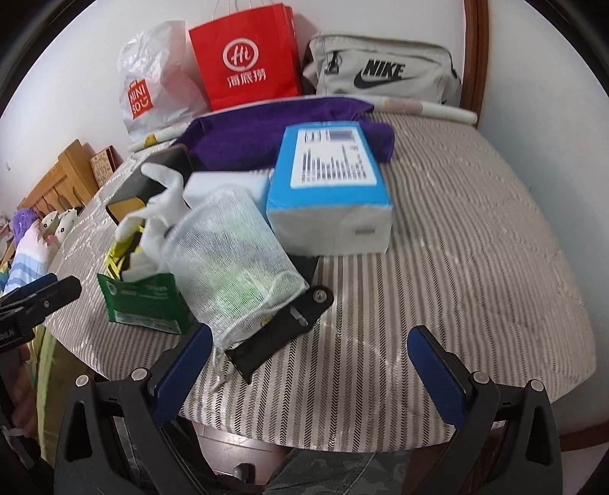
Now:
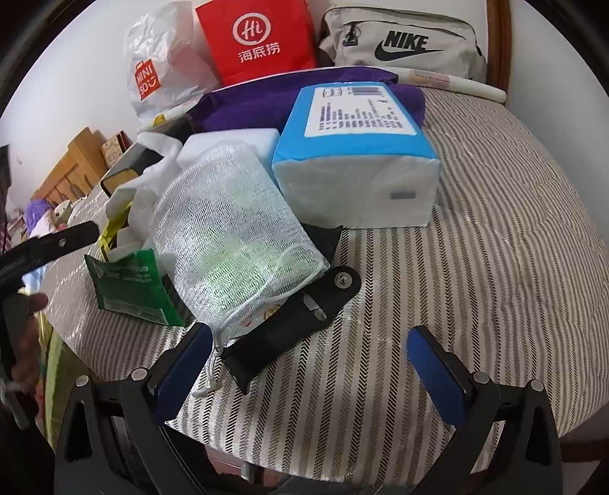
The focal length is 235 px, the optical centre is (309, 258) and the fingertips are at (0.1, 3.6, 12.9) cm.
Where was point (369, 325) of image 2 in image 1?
[339, 329]
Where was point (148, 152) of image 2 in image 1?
[151, 182]
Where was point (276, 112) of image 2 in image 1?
[264, 149]
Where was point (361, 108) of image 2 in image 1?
[335, 157]
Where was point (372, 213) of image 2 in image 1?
[341, 244]
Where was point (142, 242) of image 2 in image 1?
[156, 265]
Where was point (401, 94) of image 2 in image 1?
[372, 133]
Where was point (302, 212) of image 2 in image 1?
[288, 244]
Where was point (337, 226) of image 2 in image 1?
[315, 256]
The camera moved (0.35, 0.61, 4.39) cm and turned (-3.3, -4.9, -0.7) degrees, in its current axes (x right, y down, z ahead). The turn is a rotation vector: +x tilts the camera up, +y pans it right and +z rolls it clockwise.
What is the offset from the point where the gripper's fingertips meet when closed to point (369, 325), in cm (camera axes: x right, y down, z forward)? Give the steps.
In image 1: (339, 329)
Lens distortion: small
With the camera's turn undone = (339, 329) rotated by (3.3, 4.9, 0.7) degrees = (358, 316)
Shift in x = 358 − 369 = -11 px
Pixels from centre = 358 − 309 = 49 px
Depth = (focal length × move right − pixels from centre × move ahead) ÷ shift = (235 × 0.35 − 49 × 4.39) ÷ (-11) = (82.25 − 215.11) ÷ (-11) = -132.86 ÷ (-11) = 12.1 cm
Right of the camera ≈ 3.2 cm
Down from the camera ≈ 3.6 cm
Offset = (right, down, depth) − fingertips = (3.2, 3.6, 12.1) − (0.1, 3.6, 12.9) = (3.1, 0.0, -0.8) cm
Would the fingertips close on that exact spot? maybe
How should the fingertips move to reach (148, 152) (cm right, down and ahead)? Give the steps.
In image 1: (151, 182)
Lens distortion: too large to triangulate
Depth by eye ≈ 17.9 cm
Right of the camera ≈ -16.4 cm
Down from the camera ≈ -10.9 cm
Offset = (right, down, depth) − fingertips = (-16.4, -10.9, 17.9) − (0.1, 3.6, 12.9) = (-16.5, -14.5, 5.0) cm
Would the fingertips close on that exact spot? no
